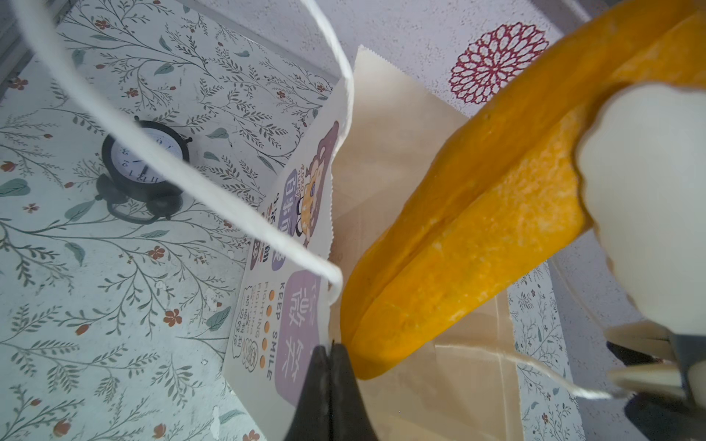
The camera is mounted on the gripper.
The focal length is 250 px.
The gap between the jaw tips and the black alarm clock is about 31.3 centimeters.
